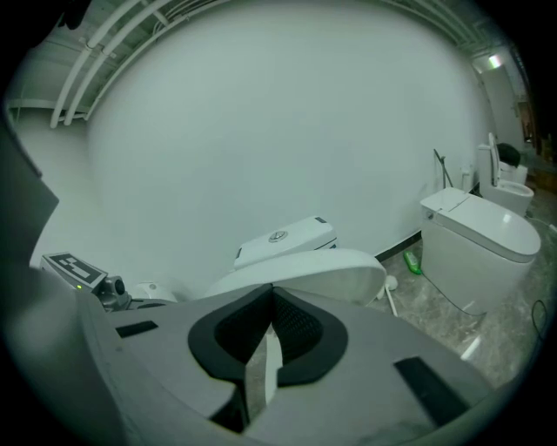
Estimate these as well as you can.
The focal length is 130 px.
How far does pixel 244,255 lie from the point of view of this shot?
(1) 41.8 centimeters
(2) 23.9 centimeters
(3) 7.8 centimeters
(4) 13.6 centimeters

1

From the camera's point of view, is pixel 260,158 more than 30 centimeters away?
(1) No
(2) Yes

2

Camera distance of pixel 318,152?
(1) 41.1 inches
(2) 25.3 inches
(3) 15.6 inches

2

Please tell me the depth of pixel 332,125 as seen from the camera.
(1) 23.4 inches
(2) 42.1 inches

1

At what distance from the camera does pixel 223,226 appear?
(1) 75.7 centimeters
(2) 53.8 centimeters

1

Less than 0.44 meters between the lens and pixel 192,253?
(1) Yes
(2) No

2

